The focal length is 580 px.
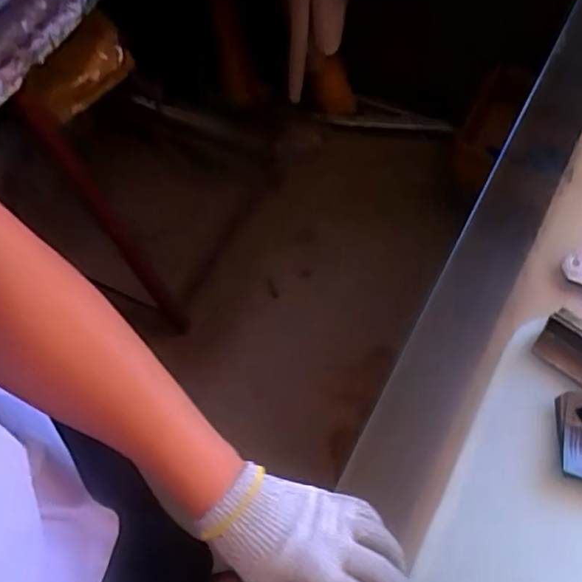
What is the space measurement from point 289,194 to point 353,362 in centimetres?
49.5

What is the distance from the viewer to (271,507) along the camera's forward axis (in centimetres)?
41.0

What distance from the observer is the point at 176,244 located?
5.668ft

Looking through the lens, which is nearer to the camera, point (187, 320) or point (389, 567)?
point (389, 567)

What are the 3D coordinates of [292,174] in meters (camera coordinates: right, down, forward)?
(0.026, -0.290, 1.692)

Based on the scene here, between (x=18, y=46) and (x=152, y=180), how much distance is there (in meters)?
0.738

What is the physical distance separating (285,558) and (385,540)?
0.080m

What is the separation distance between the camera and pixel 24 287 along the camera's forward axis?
36.0cm

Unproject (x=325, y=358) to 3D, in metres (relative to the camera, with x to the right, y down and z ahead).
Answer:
(0.102, 0.192, 1.541)

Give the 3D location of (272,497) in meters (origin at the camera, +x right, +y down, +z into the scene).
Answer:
(-0.013, 0.156, 0.418)

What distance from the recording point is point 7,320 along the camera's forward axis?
1.155ft

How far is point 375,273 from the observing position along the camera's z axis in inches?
61.55

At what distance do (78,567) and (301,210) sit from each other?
1.281 meters

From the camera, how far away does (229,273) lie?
64.23 inches

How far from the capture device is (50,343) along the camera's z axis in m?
0.367

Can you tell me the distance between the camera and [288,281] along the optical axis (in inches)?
62.31

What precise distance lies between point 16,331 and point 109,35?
3.806 feet

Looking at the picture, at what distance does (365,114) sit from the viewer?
1.803 meters

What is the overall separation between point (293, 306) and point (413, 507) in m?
1.104
